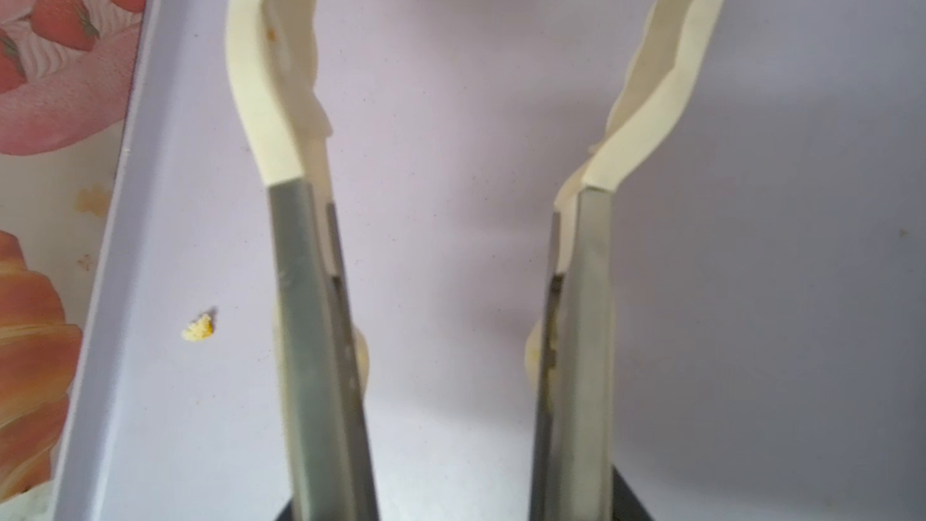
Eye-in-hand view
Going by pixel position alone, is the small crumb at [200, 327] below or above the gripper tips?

Above.

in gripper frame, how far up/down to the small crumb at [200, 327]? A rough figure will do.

Down: 0.02 m.

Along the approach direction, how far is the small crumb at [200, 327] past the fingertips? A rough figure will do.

Around 0.06 m.

